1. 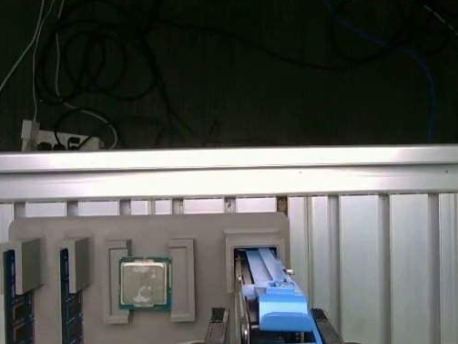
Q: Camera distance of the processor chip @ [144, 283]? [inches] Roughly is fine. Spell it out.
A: Ten inches
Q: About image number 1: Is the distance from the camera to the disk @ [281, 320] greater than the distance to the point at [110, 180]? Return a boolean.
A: False
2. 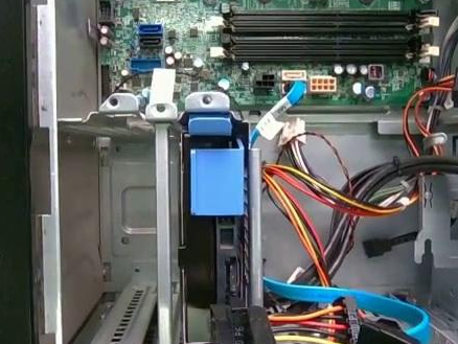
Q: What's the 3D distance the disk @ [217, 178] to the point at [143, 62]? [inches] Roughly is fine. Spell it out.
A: Six inches
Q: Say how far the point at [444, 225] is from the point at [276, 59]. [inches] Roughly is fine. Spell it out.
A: Six inches
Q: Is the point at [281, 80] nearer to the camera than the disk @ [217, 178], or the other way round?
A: The disk @ [217, 178]
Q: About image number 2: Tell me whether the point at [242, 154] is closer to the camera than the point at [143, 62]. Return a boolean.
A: True
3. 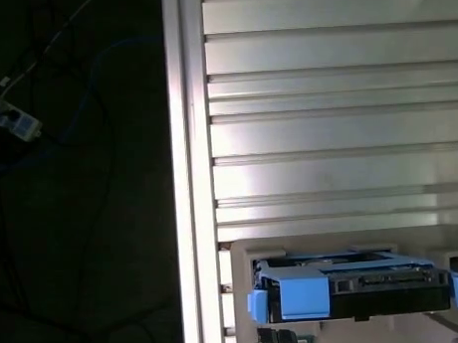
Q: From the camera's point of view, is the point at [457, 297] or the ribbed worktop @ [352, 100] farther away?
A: The ribbed worktop @ [352, 100]
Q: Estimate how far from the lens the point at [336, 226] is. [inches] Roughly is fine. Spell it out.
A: Fourteen inches
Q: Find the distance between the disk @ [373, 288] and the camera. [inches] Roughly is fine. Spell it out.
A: Eight inches
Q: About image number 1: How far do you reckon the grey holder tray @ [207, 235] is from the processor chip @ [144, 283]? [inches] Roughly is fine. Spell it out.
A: Two inches
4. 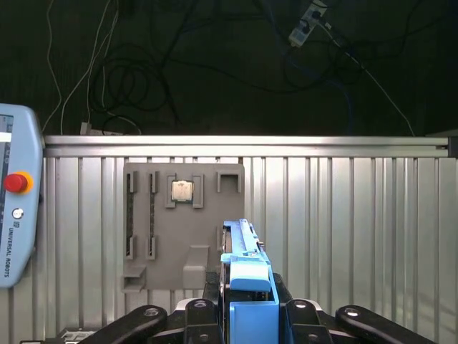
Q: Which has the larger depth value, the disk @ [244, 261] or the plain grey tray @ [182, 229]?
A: The plain grey tray
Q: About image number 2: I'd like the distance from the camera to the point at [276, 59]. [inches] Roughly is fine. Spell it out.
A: Twelve inches
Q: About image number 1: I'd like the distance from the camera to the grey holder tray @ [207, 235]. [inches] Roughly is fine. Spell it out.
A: Eleven inches
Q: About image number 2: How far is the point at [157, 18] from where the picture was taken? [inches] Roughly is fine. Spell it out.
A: Twelve inches
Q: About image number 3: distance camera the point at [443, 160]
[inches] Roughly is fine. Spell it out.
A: Fourteen inches
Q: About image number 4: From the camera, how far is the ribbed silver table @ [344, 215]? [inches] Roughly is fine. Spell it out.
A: Twenty inches
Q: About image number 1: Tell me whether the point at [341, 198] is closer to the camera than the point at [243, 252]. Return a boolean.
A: False
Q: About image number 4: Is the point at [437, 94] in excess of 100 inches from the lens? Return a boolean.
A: False
